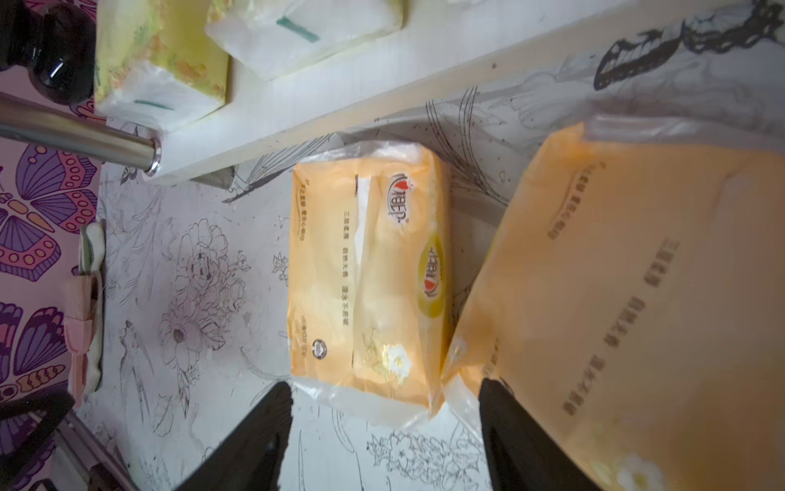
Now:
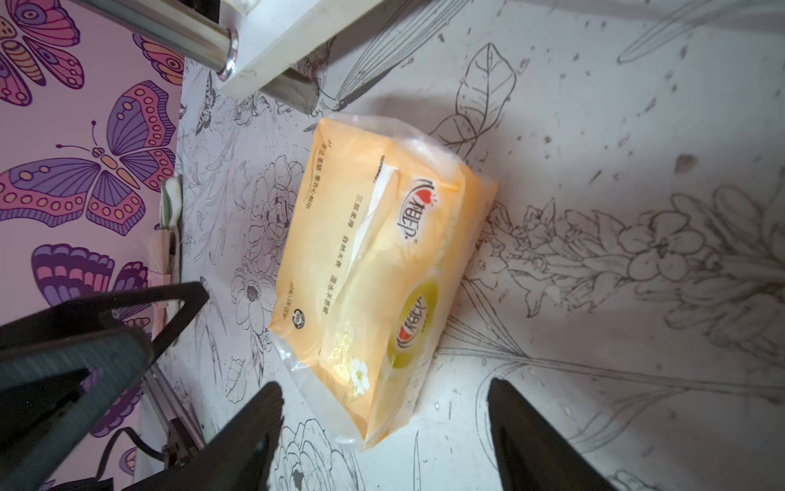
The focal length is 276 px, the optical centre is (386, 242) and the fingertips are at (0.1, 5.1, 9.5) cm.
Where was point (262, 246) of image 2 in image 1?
[188, 294]
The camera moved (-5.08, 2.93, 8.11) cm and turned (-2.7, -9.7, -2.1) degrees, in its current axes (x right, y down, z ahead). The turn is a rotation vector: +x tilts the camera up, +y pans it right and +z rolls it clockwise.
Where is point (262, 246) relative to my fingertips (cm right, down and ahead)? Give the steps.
In image 1: (188, 294)
Lens distortion: small, but non-square pixels can throw off triangulation
Depth ≈ 27.0 cm
Right of the camera = (x - centre x) * depth / focal length = (262 - 386) * 27.0 / 276 = -12.1 cm
Down from the camera = (y - centre y) * depth / focal length = (246 - 242) * 27.0 / 276 = 0.4 cm
From the fingertips = (right, down, depth) - fingertips = (-12.1, 0.4, 27.0) - (0.1, 5.1, 9.5) = (-12.2, -4.7, 17.5) cm
Is that point where the fingertips would close? no
